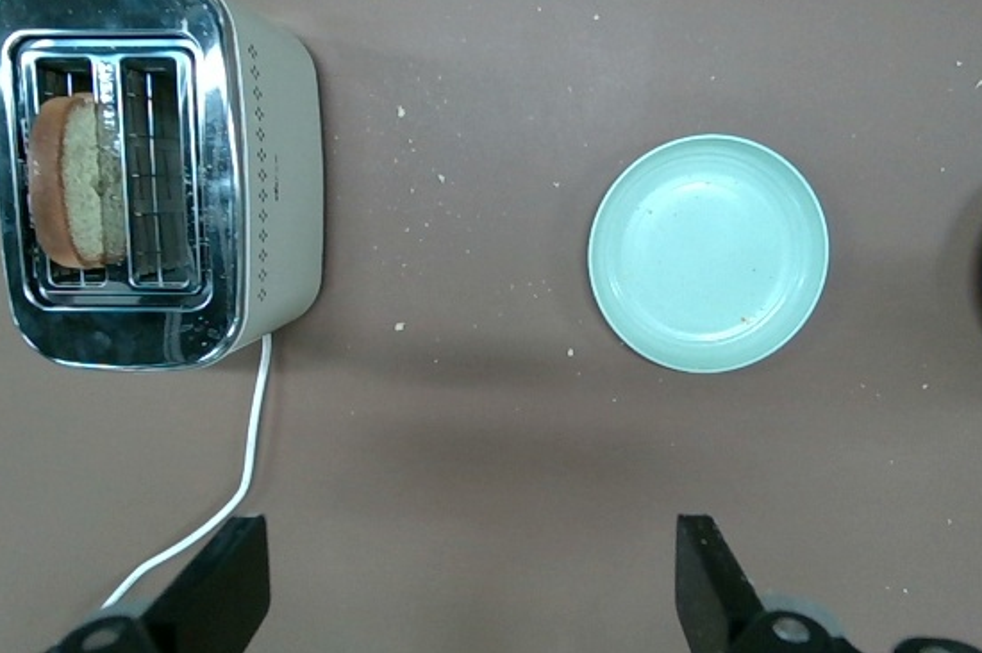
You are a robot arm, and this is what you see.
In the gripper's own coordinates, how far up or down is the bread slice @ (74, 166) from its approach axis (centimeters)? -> up 10.0
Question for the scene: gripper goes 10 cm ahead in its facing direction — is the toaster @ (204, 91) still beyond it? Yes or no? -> Yes
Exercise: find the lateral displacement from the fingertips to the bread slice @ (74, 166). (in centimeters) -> left 24.3
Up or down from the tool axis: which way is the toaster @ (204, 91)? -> up
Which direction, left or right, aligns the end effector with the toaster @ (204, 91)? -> left
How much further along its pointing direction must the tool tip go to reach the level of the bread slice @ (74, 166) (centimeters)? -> 23.5
